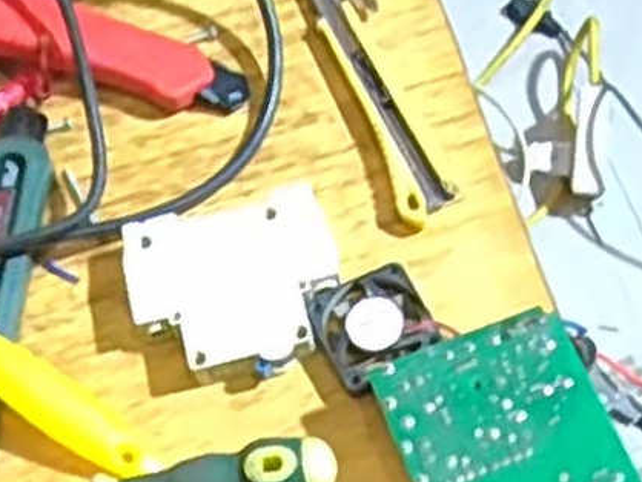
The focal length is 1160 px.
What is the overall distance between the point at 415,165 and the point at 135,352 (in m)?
0.13

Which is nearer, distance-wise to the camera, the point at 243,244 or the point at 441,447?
the point at 441,447

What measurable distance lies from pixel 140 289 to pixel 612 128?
0.66 meters

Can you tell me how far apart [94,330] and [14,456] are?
54 millimetres

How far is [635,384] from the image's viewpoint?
0.96m

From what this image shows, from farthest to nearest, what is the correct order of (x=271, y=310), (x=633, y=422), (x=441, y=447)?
(x=633, y=422) → (x=271, y=310) → (x=441, y=447)

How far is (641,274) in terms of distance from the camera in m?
1.02

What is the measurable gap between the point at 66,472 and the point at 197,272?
8.5cm

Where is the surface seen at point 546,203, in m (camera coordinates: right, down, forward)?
(0.205, -0.034, 1.049)

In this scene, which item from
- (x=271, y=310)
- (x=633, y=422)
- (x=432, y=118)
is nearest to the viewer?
(x=271, y=310)

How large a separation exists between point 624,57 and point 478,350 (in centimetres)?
78.5

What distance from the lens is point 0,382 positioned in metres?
0.42

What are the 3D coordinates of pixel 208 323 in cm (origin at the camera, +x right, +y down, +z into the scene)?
(-4.0, 3.0, 42.4)

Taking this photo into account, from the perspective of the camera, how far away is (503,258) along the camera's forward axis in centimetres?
44.8

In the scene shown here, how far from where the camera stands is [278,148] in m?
0.48

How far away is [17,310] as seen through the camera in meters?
0.45

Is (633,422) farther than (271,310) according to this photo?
Yes

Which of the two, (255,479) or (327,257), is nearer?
(255,479)

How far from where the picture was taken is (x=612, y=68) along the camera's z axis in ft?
3.63

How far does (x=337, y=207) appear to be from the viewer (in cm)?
46.0

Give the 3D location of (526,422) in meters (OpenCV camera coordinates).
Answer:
(0.069, 0.061, 0.386)

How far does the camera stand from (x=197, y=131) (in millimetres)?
481
